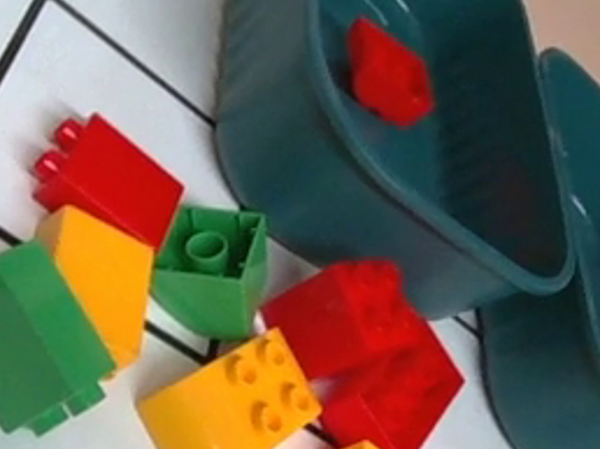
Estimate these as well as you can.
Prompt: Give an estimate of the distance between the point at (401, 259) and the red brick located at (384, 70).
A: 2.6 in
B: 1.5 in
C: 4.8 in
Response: C: 4.8 in

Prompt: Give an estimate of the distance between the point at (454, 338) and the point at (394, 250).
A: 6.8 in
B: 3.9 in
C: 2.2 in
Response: B: 3.9 in

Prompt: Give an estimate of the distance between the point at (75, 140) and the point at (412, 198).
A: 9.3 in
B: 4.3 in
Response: B: 4.3 in

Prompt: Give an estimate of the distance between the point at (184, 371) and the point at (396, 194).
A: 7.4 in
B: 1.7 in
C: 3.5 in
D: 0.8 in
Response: C: 3.5 in

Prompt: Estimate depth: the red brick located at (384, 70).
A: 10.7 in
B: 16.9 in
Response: B: 16.9 in

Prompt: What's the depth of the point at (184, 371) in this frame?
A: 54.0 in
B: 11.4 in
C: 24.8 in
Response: B: 11.4 in

